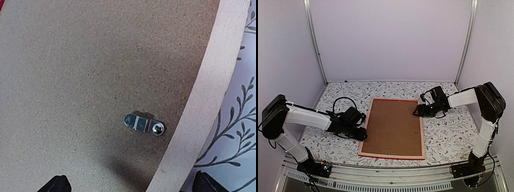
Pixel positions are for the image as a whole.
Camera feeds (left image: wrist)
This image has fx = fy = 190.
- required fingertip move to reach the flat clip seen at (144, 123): Right: 1 cm, then up: 2 cm, then forward: 3 cm.
